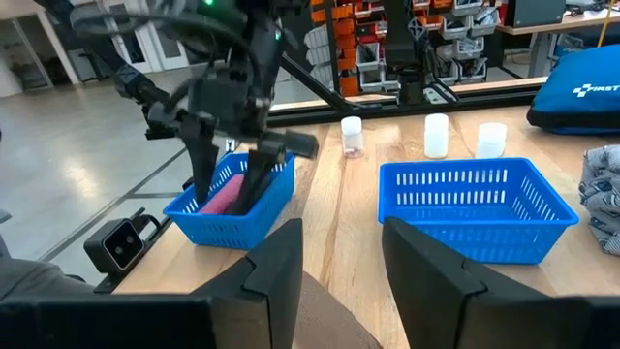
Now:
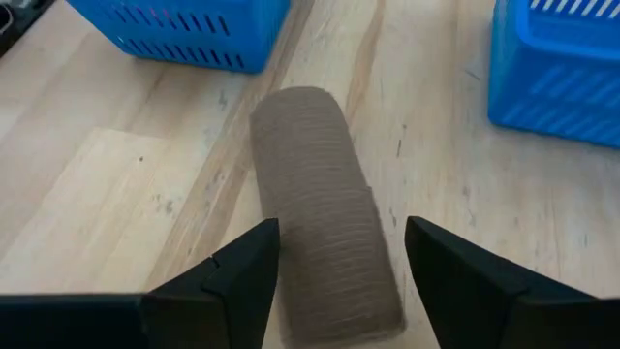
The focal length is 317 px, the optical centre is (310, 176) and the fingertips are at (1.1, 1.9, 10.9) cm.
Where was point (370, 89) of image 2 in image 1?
[335, 254]
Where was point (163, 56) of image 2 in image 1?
[209, 243]
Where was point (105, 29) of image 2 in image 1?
[187, 233]
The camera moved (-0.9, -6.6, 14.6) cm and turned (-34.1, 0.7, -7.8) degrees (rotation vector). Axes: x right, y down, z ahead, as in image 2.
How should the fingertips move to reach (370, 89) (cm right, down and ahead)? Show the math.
Same point in image 1: (335, 254)
Lens distortion: small
With the camera's turn undone = (335, 254) rotated by (34.1, -0.7, 7.8) degrees = (334, 62)
Disparity in x = 334 - 370 = -36 px
Pixels from centre = 334 - 310 = 24 px
Depth = (focal length · move right - pixels from centre · move ahead) / disparity = (317 · (-0.9) - 24 · 14.6) / (-36) = (-285.3 - 350.4) / (-36) = -635.7 / (-36) = 17.7 cm
Right of the camera = (x - centre x) · depth / focal length = (370 - 310) · 17.7 / 317 = 3.4 cm
Down from the camera = (y - centre y) · depth / focal length = (89 - 176) · 17.7 / 317 = -4.9 cm
From the fingertips = (right, down, depth) - fingertips = (3.4, -4.9, 17.7) - (1.1, 1.9, 10.9) = (2.3, -6.8, 6.8) cm
Would the fingertips close on that exact spot? no
